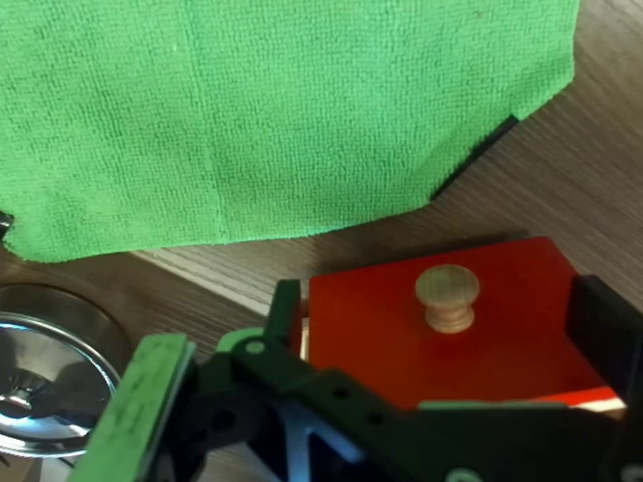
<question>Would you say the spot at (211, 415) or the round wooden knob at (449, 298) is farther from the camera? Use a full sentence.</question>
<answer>Looking at the spot at (211, 415) and the round wooden knob at (449, 298), the one further back is the round wooden knob at (449, 298).</answer>
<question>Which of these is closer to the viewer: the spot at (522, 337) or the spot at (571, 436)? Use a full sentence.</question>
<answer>For the spot at (522, 337) versus the spot at (571, 436), closer to the camera is the spot at (571, 436).</answer>
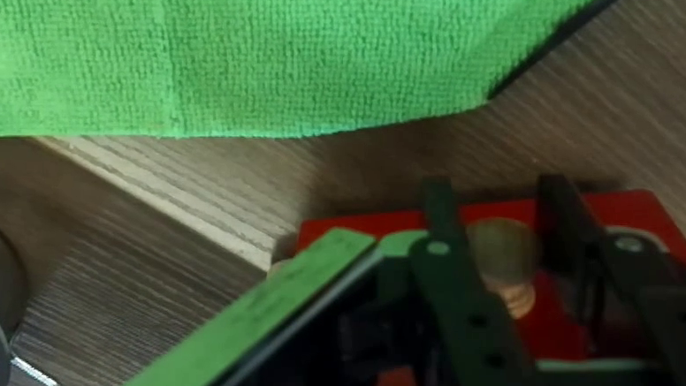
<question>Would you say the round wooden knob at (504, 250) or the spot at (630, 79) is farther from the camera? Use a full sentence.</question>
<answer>Looking at the round wooden knob at (504, 250) and the spot at (630, 79), the one further back is the spot at (630, 79).</answer>
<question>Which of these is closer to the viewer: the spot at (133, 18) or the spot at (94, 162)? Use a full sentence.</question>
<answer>For the spot at (133, 18) versus the spot at (94, 162), closer to the camera is the spot at (133, 18).</answer>
